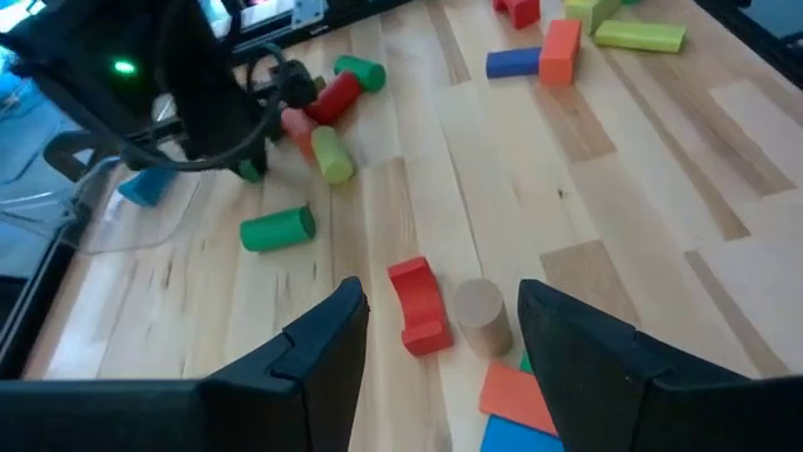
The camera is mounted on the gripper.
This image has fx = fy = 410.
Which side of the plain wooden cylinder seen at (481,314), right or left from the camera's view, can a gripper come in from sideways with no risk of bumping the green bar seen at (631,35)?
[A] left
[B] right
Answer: A
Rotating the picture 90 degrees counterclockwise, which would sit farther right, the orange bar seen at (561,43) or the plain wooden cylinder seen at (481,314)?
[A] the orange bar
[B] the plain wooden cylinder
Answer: B
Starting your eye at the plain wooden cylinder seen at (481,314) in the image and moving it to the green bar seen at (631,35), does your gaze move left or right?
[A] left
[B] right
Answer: B
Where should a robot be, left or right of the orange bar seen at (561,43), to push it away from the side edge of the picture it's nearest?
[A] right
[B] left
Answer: A
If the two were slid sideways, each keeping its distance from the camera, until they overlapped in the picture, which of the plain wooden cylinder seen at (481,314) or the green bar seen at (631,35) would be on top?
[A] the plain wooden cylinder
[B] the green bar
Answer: A
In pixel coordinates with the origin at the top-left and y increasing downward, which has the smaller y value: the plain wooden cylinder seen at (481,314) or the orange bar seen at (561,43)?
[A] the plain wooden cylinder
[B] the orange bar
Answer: B
